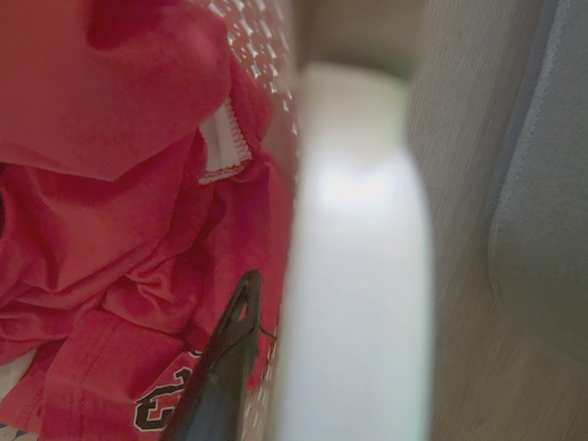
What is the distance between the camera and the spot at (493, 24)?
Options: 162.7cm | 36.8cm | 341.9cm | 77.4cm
36.8cm
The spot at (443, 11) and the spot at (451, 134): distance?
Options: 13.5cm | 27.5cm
13.5cm
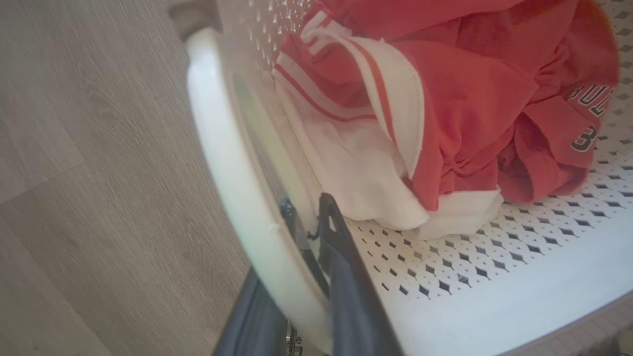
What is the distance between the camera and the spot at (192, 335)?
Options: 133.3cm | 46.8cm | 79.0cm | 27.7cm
46.8cm
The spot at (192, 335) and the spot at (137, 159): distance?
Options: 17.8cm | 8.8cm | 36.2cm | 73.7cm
36.2cm
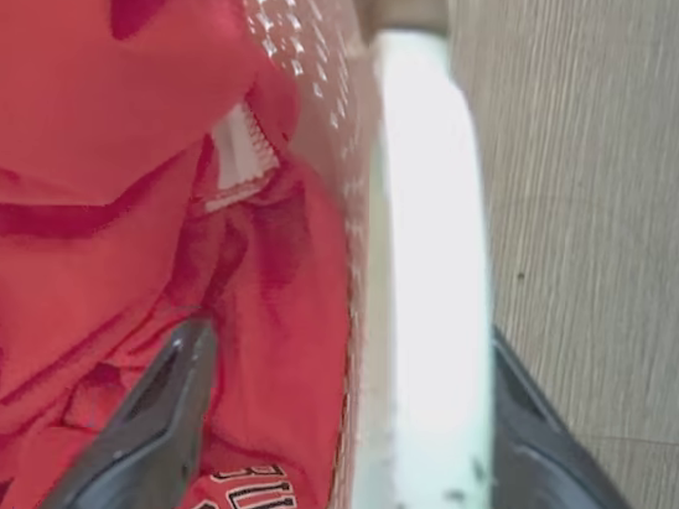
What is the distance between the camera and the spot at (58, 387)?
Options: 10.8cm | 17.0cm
17.0cm
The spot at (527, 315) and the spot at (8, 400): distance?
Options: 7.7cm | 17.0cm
17.0cm
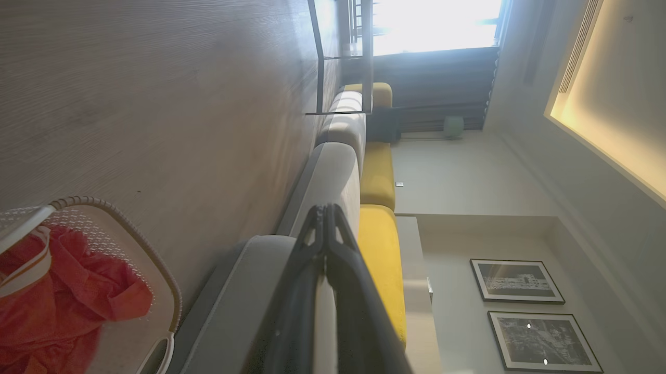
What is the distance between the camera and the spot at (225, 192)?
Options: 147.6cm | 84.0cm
84.0cm
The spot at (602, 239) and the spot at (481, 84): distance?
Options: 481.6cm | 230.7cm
230.7cm
